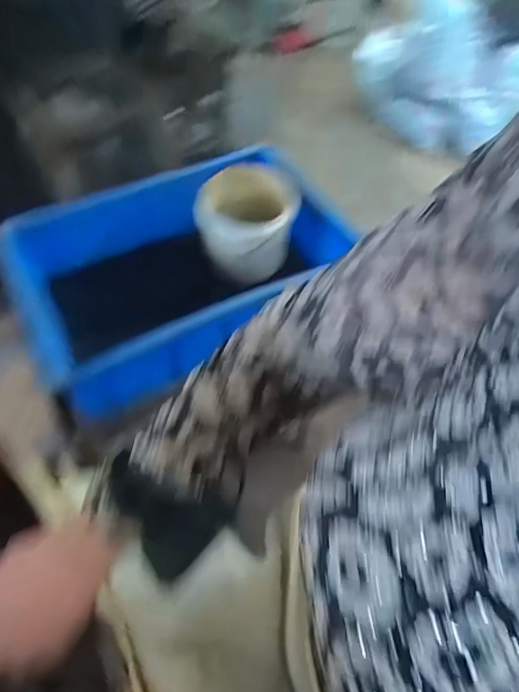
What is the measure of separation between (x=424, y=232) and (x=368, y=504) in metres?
0.12

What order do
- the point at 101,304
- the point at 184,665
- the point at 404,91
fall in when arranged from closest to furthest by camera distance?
the point at 184,665 → the point at 101,304 → the point at 404,91

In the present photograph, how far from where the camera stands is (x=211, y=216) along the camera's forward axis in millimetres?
670

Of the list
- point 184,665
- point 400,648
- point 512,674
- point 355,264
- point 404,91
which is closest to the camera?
point 512,674

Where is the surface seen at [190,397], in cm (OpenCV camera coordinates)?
(-5.1, 3.8, 30.9)

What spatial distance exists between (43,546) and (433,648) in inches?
11.56

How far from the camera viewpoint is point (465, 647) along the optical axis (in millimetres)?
145

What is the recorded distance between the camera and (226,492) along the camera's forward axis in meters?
0.32

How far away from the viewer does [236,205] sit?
2.627 feet

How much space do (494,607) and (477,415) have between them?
0.07 meters

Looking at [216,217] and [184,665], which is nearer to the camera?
[184,665]

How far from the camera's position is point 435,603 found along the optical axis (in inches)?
6.03

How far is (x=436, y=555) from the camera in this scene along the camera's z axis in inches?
6.17

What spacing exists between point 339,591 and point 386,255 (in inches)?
6.06

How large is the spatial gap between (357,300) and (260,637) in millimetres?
465

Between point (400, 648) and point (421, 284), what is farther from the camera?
point (421, 284)

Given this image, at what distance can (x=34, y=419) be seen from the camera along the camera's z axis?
111.2cm

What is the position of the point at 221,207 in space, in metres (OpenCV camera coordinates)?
(-0.072, -0.266, 0.810)

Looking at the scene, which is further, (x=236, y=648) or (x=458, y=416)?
(x=236, y=648)

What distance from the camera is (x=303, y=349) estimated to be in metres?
0.26

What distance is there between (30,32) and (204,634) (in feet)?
5.04

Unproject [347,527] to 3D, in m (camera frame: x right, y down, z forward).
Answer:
(0.038, 0.079, 0.183)

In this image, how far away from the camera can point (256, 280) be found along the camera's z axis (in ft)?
2.69
